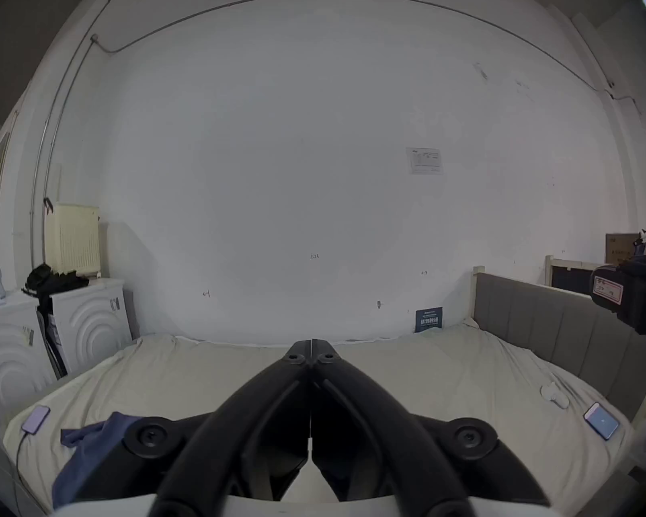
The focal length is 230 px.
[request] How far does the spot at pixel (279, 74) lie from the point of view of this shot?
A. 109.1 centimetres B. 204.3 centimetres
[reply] A. 109.1 centimetres
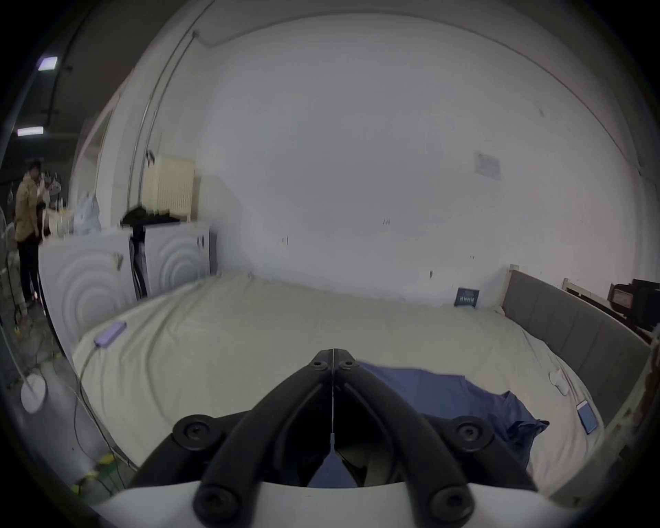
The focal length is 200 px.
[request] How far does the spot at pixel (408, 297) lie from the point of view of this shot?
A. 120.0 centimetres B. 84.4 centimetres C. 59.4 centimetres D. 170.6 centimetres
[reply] A. 120.0 centimetres
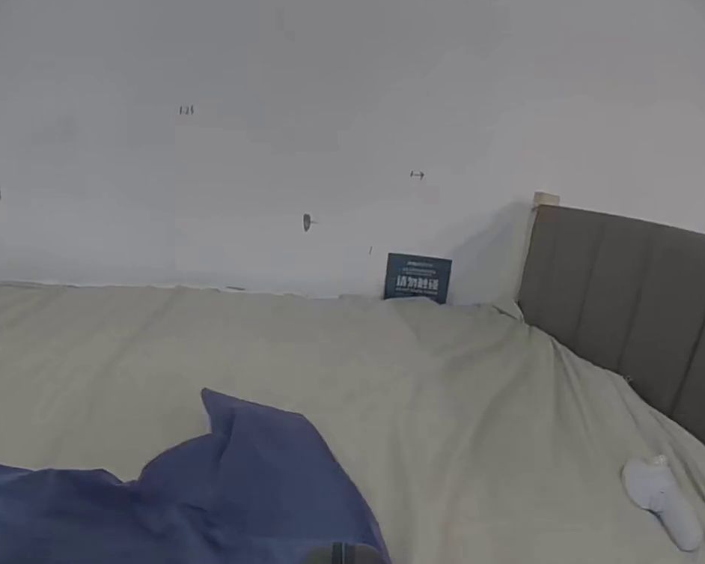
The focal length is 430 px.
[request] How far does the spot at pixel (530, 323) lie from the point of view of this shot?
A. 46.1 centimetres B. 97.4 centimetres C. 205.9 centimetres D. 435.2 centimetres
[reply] B. 97.4 centimetres
